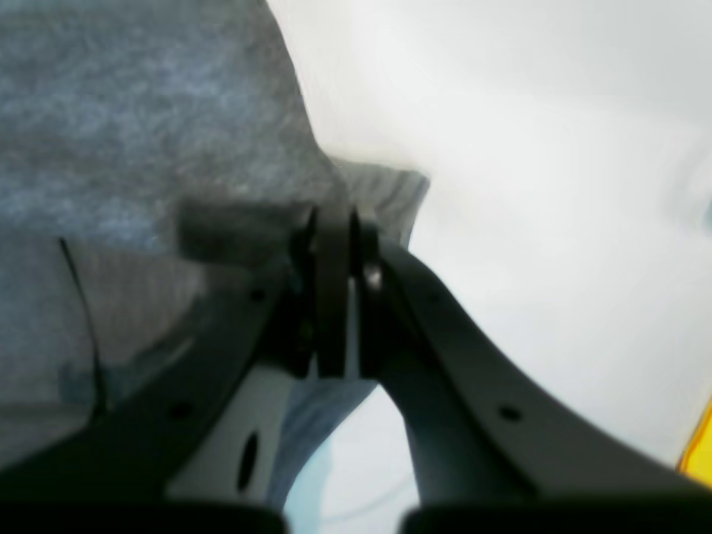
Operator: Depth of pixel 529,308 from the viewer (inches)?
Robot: 8.6 inches
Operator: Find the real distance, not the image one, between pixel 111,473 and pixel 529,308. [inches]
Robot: 8.3 inches
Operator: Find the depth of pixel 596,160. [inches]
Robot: 8.0 inches
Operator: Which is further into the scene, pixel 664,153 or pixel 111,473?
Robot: Pixel 664,153
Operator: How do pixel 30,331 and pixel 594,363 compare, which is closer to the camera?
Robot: Pixel 30,331
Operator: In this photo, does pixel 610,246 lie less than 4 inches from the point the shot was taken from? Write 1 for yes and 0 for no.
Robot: 0
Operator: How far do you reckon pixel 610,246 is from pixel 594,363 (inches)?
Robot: 2.8 inches
